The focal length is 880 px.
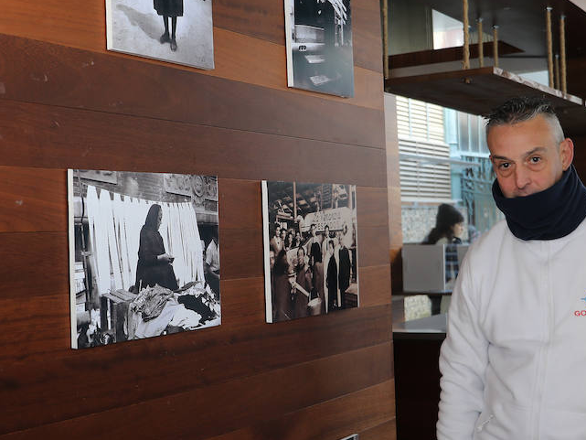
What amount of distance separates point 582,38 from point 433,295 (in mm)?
2005

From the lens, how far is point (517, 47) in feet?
18.1

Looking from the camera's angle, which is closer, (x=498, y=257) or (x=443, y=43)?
(x=498, y=257)

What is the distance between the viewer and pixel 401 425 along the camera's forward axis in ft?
11.4

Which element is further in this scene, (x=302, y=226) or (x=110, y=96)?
(x=302, y=226)

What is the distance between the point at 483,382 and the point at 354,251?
505 millimetres

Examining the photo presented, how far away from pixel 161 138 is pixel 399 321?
7.83 feet

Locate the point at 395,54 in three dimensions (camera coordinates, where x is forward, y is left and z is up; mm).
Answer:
(4278, -500, 806)

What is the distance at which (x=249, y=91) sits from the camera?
2.04 meters

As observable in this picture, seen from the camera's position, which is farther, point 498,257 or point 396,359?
point 396,359

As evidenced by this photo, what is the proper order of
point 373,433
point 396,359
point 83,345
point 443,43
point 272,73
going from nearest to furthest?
point 83,345 → point 272,73 → point 373,433 → point 396,359 → point 443,43

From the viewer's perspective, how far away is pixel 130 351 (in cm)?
168

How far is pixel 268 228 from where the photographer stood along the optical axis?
2069 mm

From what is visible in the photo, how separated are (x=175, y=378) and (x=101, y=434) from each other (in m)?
0.22

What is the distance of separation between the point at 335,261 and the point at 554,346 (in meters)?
0.60

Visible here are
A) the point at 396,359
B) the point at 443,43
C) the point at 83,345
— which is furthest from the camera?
the point at 443,43

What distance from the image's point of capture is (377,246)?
8.48ft

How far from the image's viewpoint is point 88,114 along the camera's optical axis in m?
1.61

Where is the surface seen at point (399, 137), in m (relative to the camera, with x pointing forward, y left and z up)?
(4.84, -0.59, 0.45)

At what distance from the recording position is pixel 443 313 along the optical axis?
4557 millimetres

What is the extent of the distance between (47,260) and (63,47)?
381 mm

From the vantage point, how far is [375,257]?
8.47 ft

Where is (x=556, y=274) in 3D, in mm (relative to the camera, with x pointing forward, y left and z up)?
(2214, -668, -139)
